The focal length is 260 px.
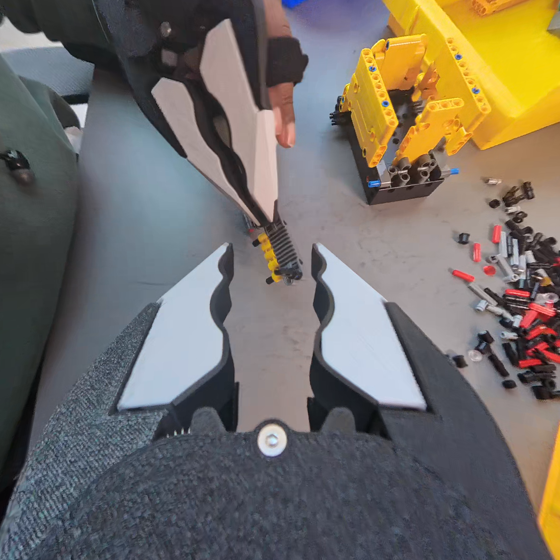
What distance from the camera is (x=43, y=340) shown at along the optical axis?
191mm

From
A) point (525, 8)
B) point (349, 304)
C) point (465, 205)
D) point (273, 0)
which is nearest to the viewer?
point (349, 304)

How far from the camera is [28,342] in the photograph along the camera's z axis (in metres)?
0.18

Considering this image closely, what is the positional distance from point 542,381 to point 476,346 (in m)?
0.05

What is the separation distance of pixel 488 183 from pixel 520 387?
0.17 metres

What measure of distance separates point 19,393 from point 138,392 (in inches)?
7.57

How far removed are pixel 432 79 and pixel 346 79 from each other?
95 mm

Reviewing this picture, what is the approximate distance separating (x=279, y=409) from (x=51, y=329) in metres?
0.19

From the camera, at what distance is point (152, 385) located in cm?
6.6

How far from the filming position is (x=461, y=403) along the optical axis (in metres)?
0.06

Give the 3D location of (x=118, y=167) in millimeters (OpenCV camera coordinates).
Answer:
(-154, -108, 242)

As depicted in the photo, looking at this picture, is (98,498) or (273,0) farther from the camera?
(273,0)

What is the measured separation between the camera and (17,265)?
17.2cm

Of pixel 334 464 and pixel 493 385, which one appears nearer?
pixel 334 464

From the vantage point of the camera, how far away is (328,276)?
10.7 centimetres

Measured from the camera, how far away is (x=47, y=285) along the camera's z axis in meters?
0.19

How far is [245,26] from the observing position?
0.385 ft

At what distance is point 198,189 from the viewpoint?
9.34 inches

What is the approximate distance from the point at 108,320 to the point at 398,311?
21.6cm

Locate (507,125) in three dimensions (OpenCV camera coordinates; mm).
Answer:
(177, -121, 202)

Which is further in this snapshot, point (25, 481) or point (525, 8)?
point (525, 8)

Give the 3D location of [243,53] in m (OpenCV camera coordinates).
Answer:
(-0.018, -0.111, 0.123)

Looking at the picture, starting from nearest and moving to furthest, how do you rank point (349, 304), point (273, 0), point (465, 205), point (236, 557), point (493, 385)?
point (236, 557), point (349, 304), point (273, 0), point (493, 385), point (465, 205)
